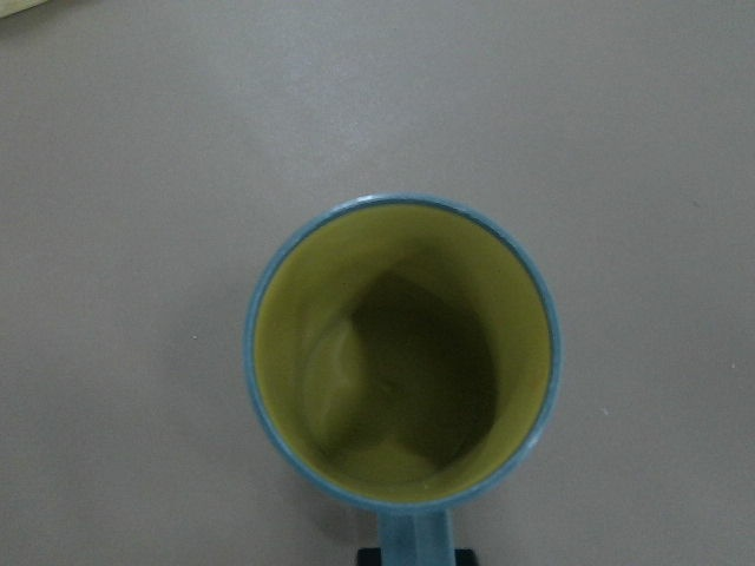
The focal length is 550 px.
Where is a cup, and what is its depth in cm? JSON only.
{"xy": [402, 353], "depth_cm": 23.1}
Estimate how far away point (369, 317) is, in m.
0.234
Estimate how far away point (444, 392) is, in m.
0.226
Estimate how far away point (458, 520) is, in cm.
21.4
